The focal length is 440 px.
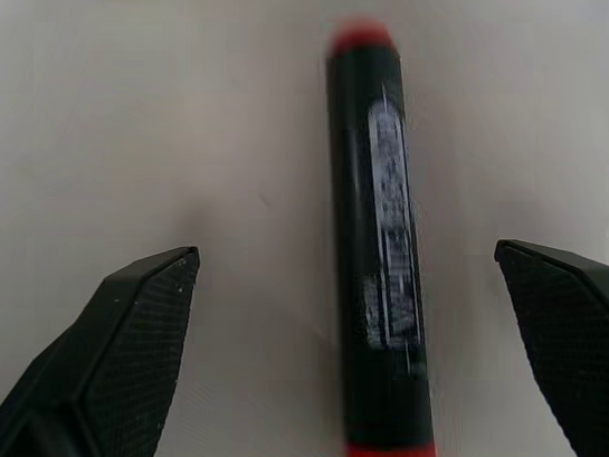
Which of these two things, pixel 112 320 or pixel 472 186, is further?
pixel 472 186

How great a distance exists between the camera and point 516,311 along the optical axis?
8.9 cm

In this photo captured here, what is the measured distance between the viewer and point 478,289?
10.3 cm

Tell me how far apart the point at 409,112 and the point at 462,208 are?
0.093 ft

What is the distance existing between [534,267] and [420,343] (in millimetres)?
27

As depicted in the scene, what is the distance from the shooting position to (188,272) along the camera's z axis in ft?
0.303

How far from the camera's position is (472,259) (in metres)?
0.105

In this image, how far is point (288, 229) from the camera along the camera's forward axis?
11.0 centimetres

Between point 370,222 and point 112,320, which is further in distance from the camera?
point 370,222

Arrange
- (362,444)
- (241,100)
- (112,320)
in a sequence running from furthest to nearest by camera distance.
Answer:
(241,100), (362,444), (112,320)

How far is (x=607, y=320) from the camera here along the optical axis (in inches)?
2.48

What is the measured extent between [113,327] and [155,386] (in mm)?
17

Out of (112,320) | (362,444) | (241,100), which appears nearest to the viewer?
(112,320)

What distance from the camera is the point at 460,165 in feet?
0.360

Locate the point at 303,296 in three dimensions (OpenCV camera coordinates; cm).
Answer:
(0.0, 1.6, 10.6)

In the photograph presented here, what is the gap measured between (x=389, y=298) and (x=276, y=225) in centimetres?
3.4

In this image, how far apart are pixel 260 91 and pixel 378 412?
0.273 ft

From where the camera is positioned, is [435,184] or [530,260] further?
[435,184]

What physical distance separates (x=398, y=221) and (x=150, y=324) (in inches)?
2.11

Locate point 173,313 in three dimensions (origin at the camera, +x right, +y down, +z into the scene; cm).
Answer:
(-2.5, 1.6, 8.5)

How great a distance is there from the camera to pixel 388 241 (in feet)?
0.308

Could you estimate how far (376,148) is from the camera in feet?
0.321

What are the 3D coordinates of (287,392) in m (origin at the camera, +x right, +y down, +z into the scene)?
(-0.004, 0.037, 0.101)
